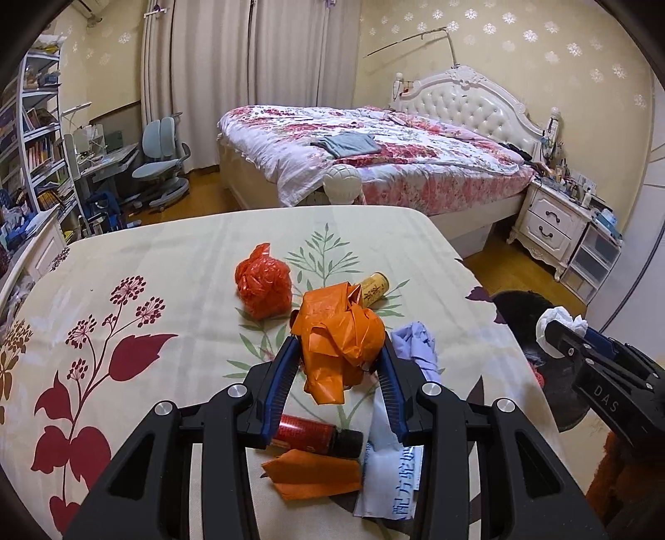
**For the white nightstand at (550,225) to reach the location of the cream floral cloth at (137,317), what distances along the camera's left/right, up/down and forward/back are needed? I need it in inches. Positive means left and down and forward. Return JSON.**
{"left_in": 67.1, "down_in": 16.2, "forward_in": -41.1}

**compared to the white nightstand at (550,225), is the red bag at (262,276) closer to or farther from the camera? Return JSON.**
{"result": "closer"}

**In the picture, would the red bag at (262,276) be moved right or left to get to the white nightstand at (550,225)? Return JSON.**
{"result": "right"}

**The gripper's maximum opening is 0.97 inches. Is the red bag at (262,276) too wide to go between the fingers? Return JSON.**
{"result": true}

